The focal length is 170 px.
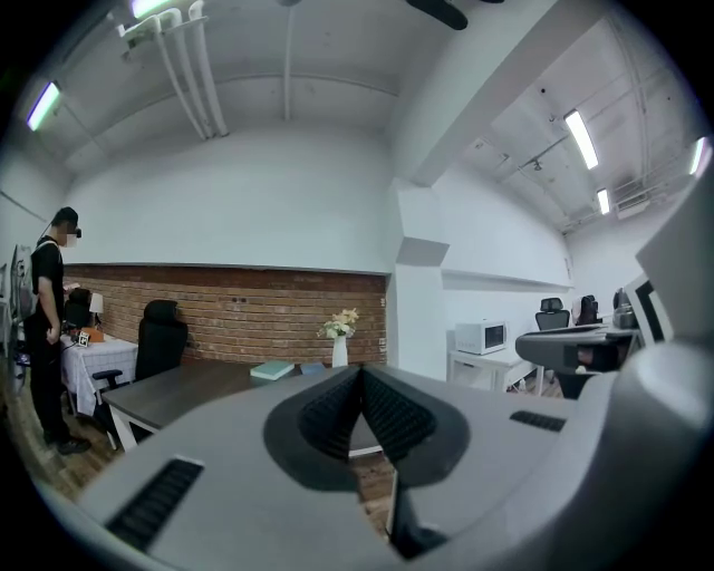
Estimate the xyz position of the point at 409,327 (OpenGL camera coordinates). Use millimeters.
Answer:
(352, -287, -1111)

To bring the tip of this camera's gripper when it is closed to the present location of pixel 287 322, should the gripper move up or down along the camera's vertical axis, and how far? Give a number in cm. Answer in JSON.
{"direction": "down", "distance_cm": 20.4}

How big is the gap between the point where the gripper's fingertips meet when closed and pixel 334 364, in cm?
93.8

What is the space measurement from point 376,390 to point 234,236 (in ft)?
4.18

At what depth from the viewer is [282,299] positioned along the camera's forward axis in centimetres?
111.5

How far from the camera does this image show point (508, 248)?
1.67 metres

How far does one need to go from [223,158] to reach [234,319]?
1357 mm

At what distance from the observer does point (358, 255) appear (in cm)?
116.7

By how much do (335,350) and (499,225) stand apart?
2366mm

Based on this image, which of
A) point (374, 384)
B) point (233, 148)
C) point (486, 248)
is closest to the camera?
point (374, 384)

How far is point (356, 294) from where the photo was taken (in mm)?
1257

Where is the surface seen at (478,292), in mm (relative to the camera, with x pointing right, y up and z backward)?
(1268, -74, -1569)

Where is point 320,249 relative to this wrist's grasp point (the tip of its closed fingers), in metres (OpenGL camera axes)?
(-0.264, 0.301, -0.993)

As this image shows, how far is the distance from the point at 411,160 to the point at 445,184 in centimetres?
71.7

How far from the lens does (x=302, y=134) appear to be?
122.0 cm

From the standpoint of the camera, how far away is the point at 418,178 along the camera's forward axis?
44.96 inches

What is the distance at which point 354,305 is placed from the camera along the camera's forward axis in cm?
124.0

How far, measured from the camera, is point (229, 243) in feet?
3.10

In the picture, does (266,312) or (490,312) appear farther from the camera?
(490,312)

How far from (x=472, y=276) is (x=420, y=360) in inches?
41.30

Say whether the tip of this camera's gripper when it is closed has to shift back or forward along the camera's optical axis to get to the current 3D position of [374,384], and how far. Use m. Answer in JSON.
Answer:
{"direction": "back", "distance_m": 0.018}

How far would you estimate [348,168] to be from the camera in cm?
126.6

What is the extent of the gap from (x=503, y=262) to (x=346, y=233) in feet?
5.98

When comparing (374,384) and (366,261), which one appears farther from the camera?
(366,261)

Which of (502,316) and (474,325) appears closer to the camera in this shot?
(474,325)

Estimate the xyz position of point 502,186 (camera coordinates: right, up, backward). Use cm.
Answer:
(233.4, 161.3, -199.4)

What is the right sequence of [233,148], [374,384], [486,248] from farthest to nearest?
[486,248] > [233,148] > [374,384]
